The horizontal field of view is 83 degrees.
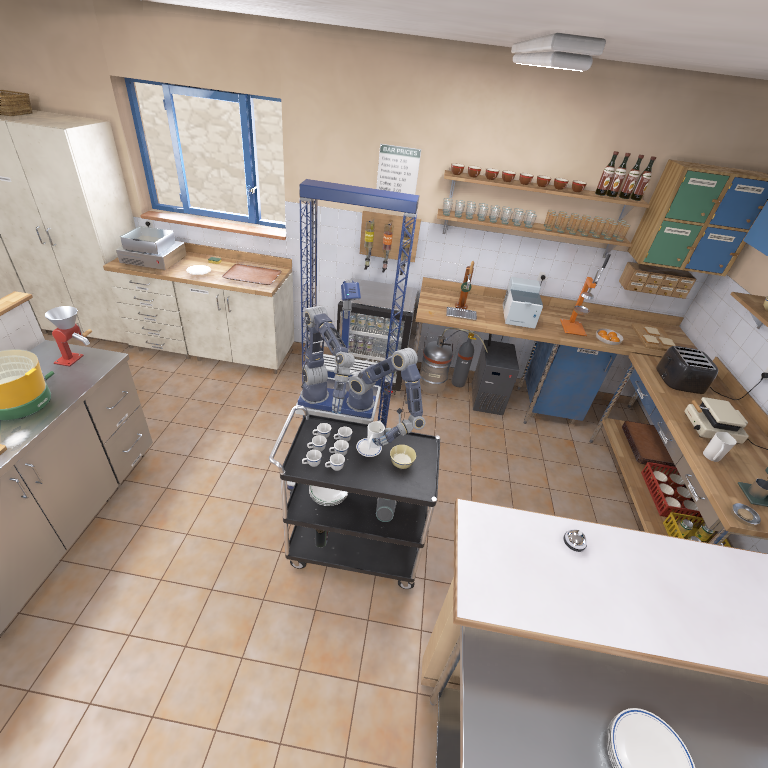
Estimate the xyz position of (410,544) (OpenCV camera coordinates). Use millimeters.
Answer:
(137, 832, 2255)

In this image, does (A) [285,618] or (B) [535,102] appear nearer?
(A) [285,618]

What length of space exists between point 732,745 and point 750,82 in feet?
11.619

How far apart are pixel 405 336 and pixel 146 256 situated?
2.194m

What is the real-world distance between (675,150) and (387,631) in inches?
142.72

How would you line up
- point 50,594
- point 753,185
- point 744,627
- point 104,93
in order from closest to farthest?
point 744,627, point 50,594, point 753,185, point 104,93

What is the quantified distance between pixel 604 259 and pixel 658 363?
0.958 meters

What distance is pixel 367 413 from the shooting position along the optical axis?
2.446m

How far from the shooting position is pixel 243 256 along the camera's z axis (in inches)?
153.24

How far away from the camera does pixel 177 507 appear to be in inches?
112.53

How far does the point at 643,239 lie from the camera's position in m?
3.196

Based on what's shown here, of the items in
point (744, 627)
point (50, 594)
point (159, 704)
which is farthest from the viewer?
point (50, 594)

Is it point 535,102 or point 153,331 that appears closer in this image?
point 535,102

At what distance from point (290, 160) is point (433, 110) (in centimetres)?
113.8

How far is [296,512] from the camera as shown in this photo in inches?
92.14

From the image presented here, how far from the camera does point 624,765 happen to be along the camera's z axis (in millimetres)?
1299

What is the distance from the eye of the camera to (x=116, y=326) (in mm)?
3957

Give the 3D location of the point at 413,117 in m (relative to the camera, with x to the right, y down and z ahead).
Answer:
(0.210, -1.898, 3.100)

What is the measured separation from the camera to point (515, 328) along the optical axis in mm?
3385

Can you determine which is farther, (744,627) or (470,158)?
(470,158)

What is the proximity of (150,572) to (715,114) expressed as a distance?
4.543 metres

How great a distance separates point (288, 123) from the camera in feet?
10.607

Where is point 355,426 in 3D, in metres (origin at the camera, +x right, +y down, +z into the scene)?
(-0.158, 0.235, 2.408)
